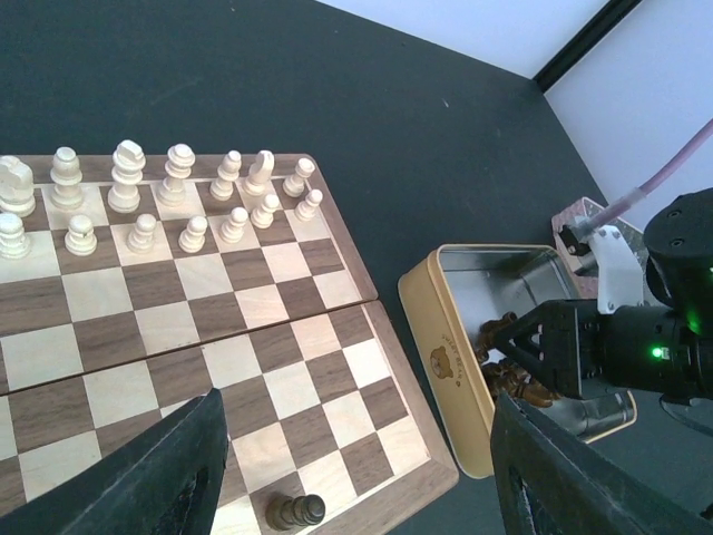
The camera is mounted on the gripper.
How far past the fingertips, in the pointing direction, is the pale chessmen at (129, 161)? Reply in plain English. Ignoring sideways offset, the pale chessmen at (129, 161) is ahead of the fingertips along the gripper's axis by 0.173 meters.
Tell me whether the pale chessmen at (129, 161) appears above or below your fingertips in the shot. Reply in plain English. The pale chessmen at (129, 161) appears above the fingertips in the shot.
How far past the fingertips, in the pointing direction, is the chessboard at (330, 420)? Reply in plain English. Ignoring sideways offset, the chessboard at (330, 420) is ahead of the fingertips along the gripper's axis by 0.139 meters.
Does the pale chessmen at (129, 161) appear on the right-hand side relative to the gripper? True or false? False.
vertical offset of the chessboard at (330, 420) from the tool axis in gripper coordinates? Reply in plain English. The gripper's vertical error to the chessboard at (330, 420), expressed in its own frame, is 0.136 meters down.
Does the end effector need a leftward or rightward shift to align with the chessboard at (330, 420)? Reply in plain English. With respect to the fingers, the chessboard at (330, 420) is located on the left.
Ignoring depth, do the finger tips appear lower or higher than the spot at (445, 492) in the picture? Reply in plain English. In the picture, the finger tips appear higher than the spot at (445, 492).
